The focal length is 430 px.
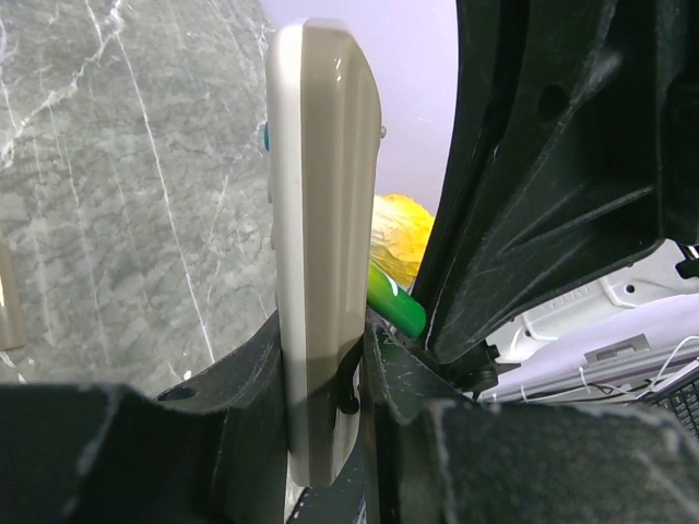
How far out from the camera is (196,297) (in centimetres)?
33.2

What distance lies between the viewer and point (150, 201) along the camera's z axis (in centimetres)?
33.3

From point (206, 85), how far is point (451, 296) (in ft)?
1.44

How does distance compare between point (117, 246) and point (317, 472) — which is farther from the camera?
point (117, 246)

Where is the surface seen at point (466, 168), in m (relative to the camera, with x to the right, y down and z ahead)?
(0.034, -0.027, 0.121)

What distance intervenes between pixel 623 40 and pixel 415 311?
0.08m

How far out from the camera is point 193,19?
501mm

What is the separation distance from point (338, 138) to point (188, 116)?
0.40 metres

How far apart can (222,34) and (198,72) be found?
4.74 inches

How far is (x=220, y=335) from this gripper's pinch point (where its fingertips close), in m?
0.21

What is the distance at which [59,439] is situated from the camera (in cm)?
3.2

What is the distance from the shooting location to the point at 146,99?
14.78 inches

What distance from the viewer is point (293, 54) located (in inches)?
2.72

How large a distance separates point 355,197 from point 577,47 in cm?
5.8

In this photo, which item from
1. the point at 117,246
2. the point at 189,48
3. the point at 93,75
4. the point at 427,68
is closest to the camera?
the point at 117,246

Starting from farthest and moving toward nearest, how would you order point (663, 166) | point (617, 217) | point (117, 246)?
1. point (117, 246)
2. point (617, 217)
3. point (663, 166)

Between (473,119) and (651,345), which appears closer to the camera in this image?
(473,119)

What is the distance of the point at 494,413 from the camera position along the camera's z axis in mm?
34

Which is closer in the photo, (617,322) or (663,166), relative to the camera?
(663,166)

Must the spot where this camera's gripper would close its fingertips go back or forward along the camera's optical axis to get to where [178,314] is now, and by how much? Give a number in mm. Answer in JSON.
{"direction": "forward", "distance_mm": 162}

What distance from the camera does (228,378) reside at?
8.4cm

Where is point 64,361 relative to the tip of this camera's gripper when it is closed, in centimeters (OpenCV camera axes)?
(-15.1, 3.6, 8.5)

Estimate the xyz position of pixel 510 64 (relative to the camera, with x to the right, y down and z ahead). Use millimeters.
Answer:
(42, -51, 109)

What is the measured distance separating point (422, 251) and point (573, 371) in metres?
0.41

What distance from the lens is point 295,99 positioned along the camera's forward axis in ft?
0.23

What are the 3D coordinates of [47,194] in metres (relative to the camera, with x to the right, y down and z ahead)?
(-0.188, -0.044, 0.264)

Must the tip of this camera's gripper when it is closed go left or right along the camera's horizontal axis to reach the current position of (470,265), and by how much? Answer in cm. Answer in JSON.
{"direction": "right", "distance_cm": 4.0}
